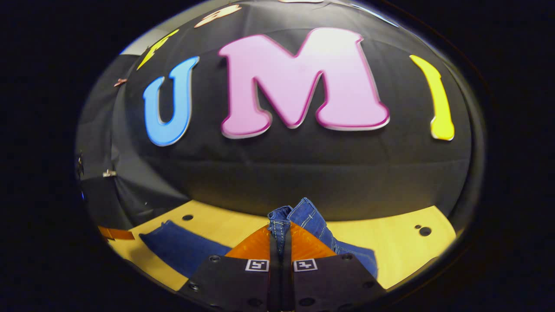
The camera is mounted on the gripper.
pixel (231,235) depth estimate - 0.506 metres.
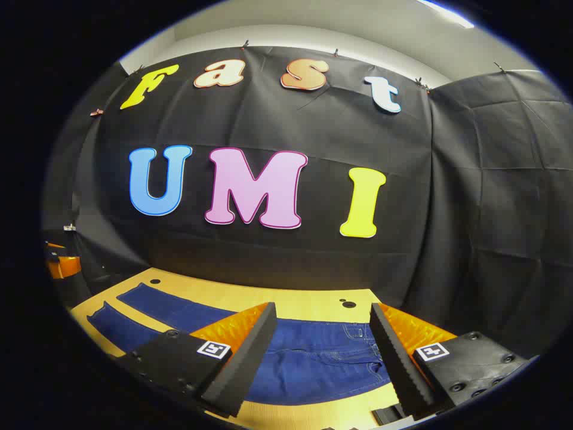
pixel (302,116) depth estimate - 0.634 metres.
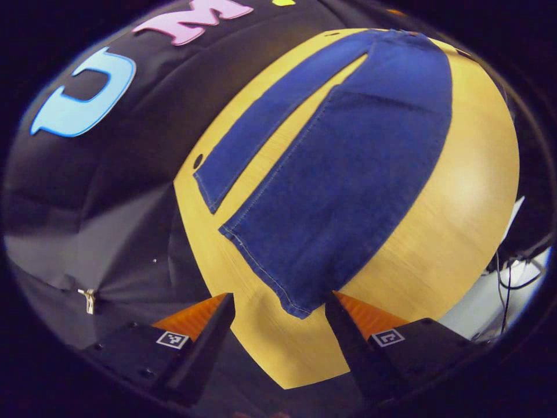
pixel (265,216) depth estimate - 0.231 metres.
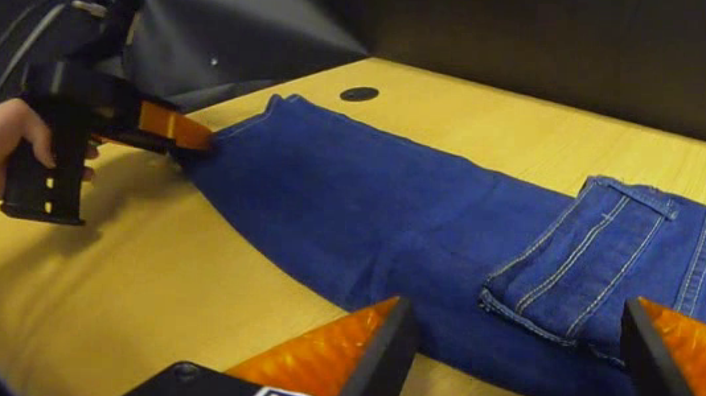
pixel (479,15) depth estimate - 0.440 metres.
